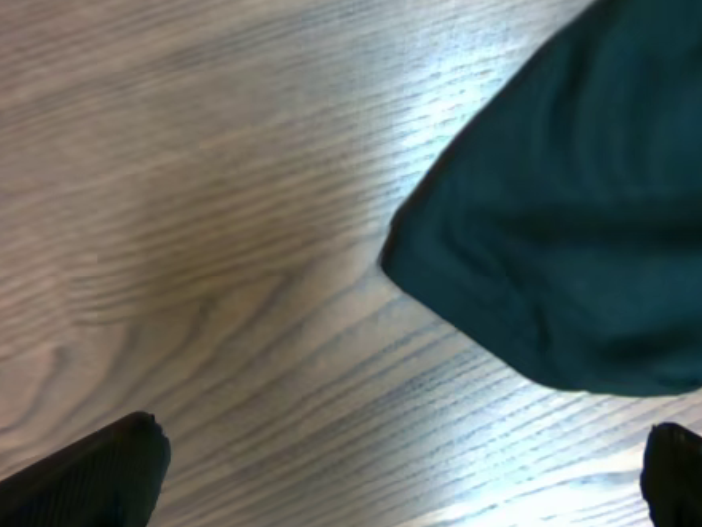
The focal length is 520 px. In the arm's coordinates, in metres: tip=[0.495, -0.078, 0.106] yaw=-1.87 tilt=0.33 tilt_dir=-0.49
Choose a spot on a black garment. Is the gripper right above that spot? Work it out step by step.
Black garment: pixel (653, 225)
Where the gripper would land: (384, 306)
Error right in the picture ≈ 0.108 m
Error up in the picture ≈ 0.032 m
Picture right, in the arm's axes = (cos(yaw), sin(yaw)) = (cos(-1.87), sin(-1.87)) = (-0.295, -0.956)
Picture up, in the arm's axes = (-sin(yaw), cos(yaw)) = (0.956, -0.295)
Move = error right × picture right + error up × picture up = 0.108 × (-0.295, -0.956) + 0.032 × (0.956, -0.295) = (-0.001, -0.113) m
New position = tip + move = (0.495, -0.078) + (-0.001, -0.113) = (0.494, -0.191) m
Distance to move = √((-0.001)² + (-0.113)²) = 0.113 m
Lined up (within 0.02 m)? 0.113 ≥ 0.02, so no
